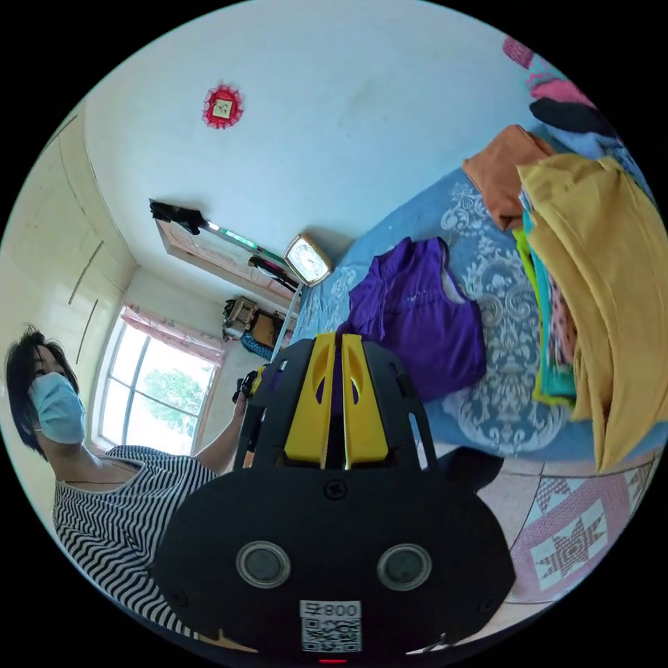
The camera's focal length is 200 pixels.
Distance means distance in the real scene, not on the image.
est. distance the point at (236, 353) to the point at (242, 216):
313 cm
est. distance the point at (325, 307) to the point at (299, 257):
68 cm
est. distance the point at (203, 300) to the point at (455, 335):
456 cm
camera depth of the point at (203, 300):
359 cm
the point at (242, 216) depth (from camera):
143 cm
farther of the point at (325, 307) and the point at (277, 311):
The point at (277, 311)
the point at (455, 335) depth estimate:
49 cm
